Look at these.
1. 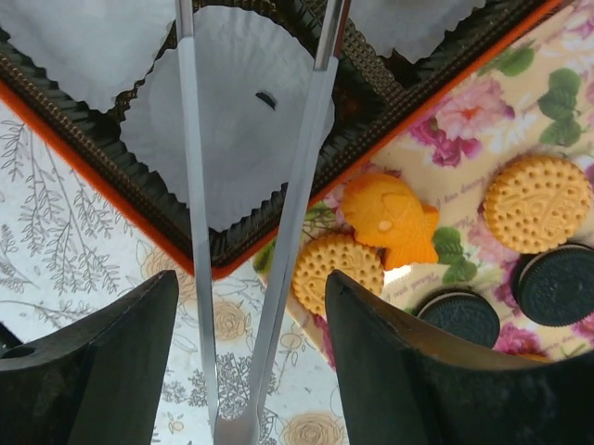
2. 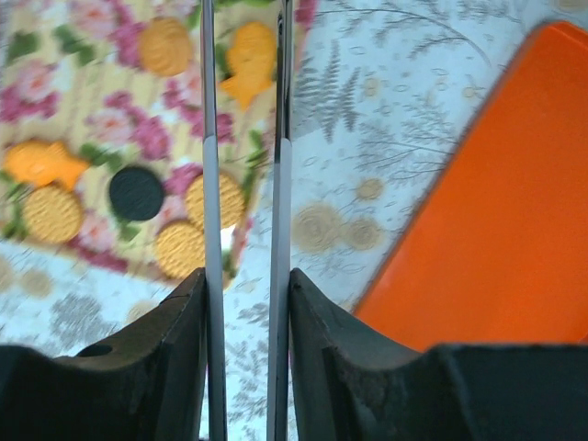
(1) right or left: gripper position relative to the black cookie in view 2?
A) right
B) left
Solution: A
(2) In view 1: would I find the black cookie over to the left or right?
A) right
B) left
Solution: A
